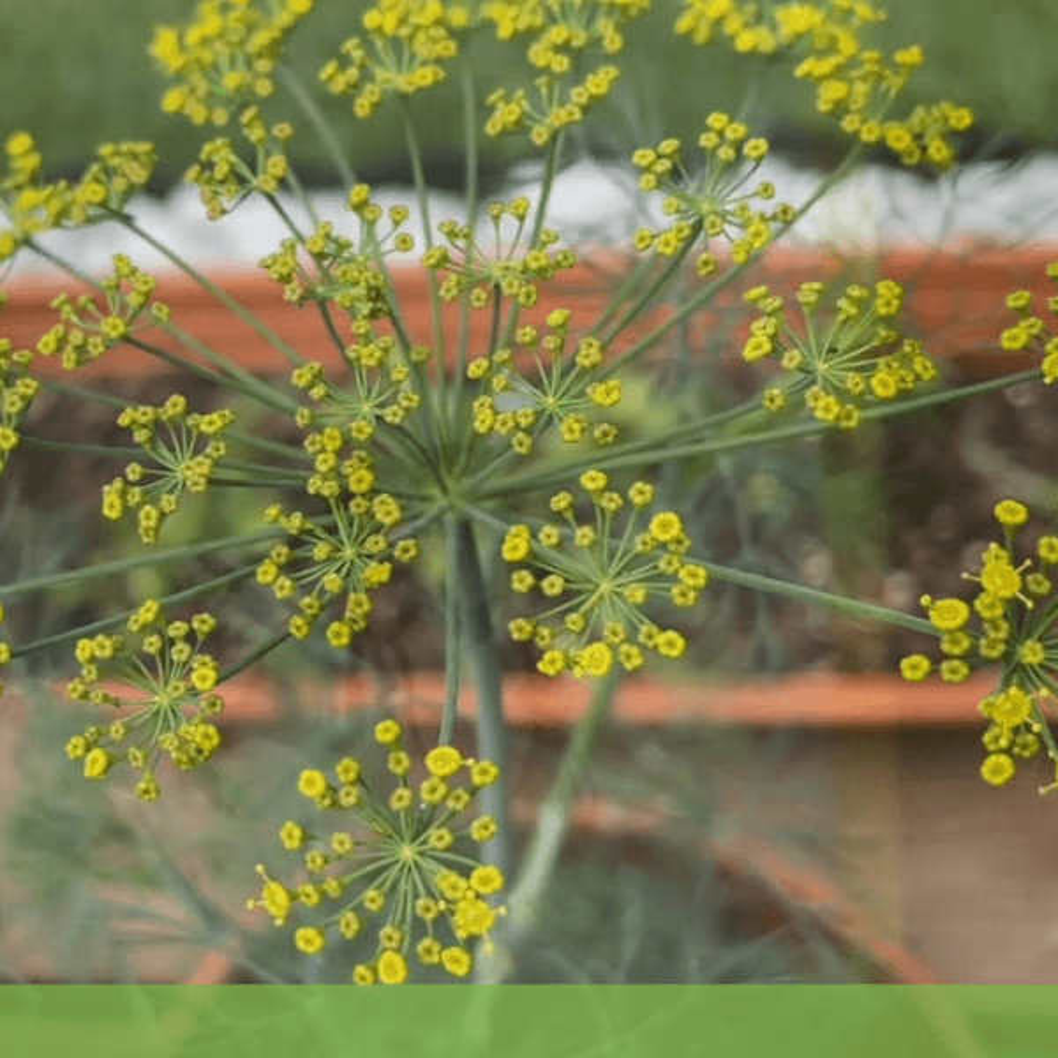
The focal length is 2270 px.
Q: Determine whether the yellow flower cluster at (394,864) is narrower than 7 cm. Reply YES or NO.
A: YES
Q: Sanity check: how long is the thin green stem at (734,443) really? Give it in cm.
A: around 7.9 cm
Q: The yellow flower cluster at (394,864) from the thin green stem at (734,443), distance? Give it in cm.
A: around 7.1 cm
Q: Estimate the camera's range to the thin green stem at (734,443). Give it in cm.
A: around 30.0 cm
